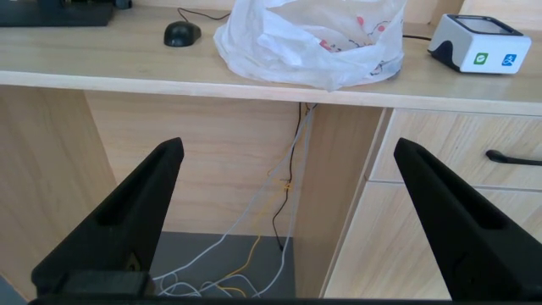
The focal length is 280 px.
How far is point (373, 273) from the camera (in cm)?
62.2
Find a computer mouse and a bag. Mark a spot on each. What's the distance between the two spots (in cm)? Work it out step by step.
Computer mouse: pixel (183, 32), depth ≈ 48.0 cm
Bag: pixel (283, 37), depth ≈ 28.5 cm
Difference in the image plane ≈ 18.9 cm
Depth difference = 48.0 − 28.5 = 19.5 cm
Distance = √(difference in the image plane² + depth difference²) = √(18.9² + 19.5²) = 27.2 cm
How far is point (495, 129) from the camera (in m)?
0.397
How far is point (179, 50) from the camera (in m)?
0.463
